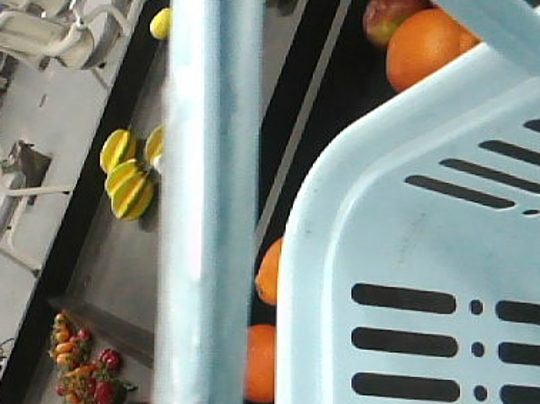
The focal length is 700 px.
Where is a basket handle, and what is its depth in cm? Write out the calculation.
Location: (205, 216)
Endpoints: (157, 298), (250, 302)
Apparent size = sqrt((250 - 157)^2 + (302 - 298)^2) = 93 px
Real size: about 1.1 cm
Distance from the camera = focal length * real size / apparent size = 700 * 1.1 / 93 = 8.3 cm
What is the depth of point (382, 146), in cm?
22.9
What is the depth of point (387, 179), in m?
0.24
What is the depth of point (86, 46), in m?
2.93
